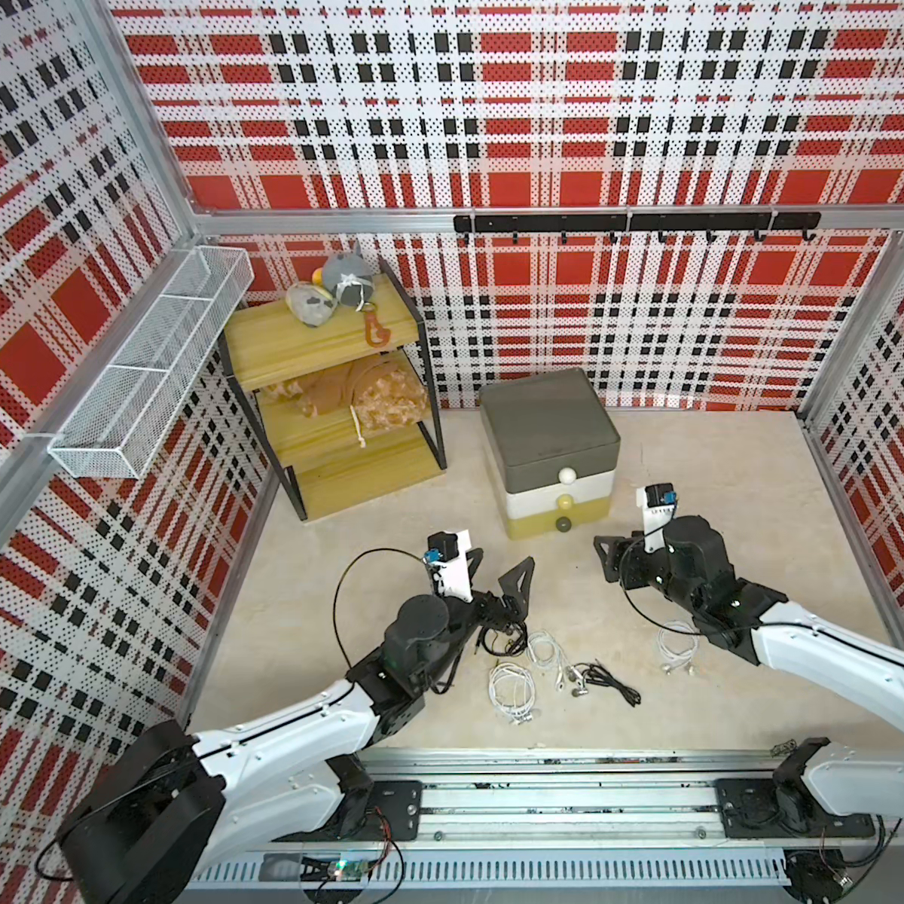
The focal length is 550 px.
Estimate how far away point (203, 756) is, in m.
0.45
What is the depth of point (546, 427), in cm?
92.3
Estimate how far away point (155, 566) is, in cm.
84.3
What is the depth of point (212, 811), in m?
0.42
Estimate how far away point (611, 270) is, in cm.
101.9
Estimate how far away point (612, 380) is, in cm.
124.1
